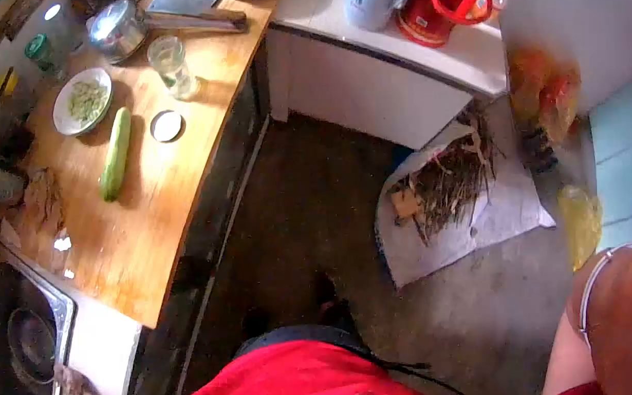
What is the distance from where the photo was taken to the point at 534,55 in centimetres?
132.5

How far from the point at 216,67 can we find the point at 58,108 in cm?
41.4

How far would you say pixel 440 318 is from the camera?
1285mm

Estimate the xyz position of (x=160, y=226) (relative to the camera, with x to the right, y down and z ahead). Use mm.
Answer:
(-292, 60, 543)

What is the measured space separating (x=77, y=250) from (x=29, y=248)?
149 mm

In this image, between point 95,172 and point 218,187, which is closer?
point 95,172

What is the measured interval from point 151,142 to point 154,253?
228 mm

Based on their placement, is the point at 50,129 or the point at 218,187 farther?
the point at 218,187

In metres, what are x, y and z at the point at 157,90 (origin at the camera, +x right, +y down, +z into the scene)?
(-0.350, -0.231, 0.603)

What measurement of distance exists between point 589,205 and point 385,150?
1.413 meters

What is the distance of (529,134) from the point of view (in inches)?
57.72

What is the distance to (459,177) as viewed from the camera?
1381 millimetres

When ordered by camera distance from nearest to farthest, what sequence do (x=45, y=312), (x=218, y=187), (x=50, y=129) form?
(x=45, y=312) → (x=50, y=129) → (x=218, y=187)

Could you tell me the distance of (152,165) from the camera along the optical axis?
57.1 cm

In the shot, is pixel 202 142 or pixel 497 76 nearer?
pixel 202 142

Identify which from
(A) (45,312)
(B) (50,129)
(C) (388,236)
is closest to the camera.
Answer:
(A) (45,312)

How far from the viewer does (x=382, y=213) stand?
4.368 ft

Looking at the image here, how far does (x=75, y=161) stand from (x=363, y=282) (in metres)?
1.138

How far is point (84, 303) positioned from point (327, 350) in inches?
19.16

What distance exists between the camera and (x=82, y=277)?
495 mm

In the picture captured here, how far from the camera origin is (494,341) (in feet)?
4.050

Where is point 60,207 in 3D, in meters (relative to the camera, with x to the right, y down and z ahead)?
(-0.550, 0.035, 0.515)

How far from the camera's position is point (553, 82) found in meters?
1.375
